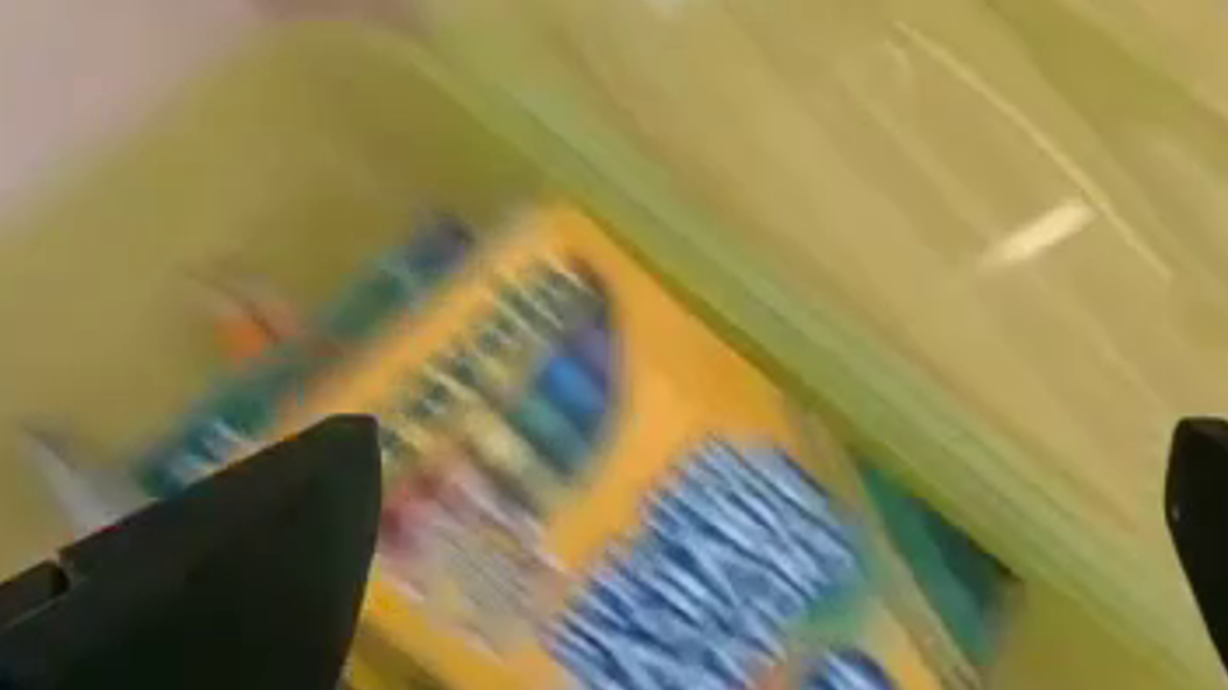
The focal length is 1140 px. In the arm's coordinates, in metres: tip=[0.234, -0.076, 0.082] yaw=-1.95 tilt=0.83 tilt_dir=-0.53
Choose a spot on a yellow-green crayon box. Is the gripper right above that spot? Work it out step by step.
Yellow-green crayon box: at (617, 520)
Going straight down, the gripper lands at: (682, 588)
Offset right in the image ≈ -0.010 m
Offset up in the image ≈ 0.009 m
Image right, in the arm's axes = (cos(yaw), sin(yaw)) = (cos(-1.95), sin(-1.95)) = (-0.370, -0.929)
Image up, in the arm's axes = (-sin(yaw), cos(yaw)) = (0.929, -0.370)
Move = offset right × image right + offset up × image up = -0.010 × (-0.370, -0.929) + 0.009 × (0.929, -0.370) = (0.012, 0.006) m
New position = tip + move = (0.234, -0.076) + (0.012, 0.006) = (0.246, -0.070) m
Length of the move = √(0.012² + 0.006²) = 0.013 m
Lined up (within 0.02 m)? 0.013 < 0.02, so yes
